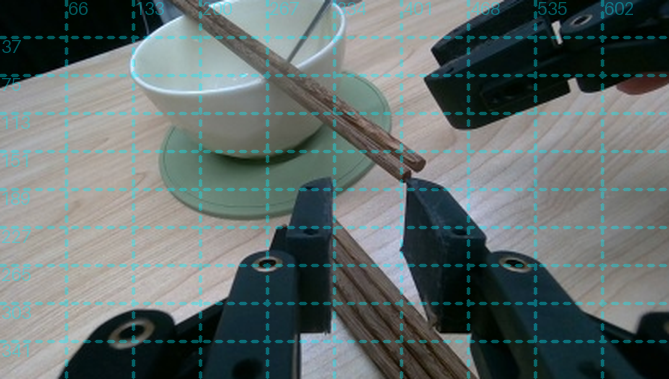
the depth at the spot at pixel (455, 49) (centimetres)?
approx. 13.9 cm
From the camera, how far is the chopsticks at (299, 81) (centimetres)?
approx. 14.4 cm
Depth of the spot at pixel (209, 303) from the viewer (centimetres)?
approx. 16.6 cm
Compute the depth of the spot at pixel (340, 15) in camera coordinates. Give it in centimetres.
approx. 19.8 cm
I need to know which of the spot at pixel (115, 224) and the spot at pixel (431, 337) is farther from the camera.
the spot at pixel (115, 224)
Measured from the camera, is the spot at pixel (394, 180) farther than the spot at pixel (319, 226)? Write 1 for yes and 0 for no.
1
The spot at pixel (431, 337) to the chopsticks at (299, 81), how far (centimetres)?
approx. 11.5 cm
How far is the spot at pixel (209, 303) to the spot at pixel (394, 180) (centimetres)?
approx. 11.6 cm
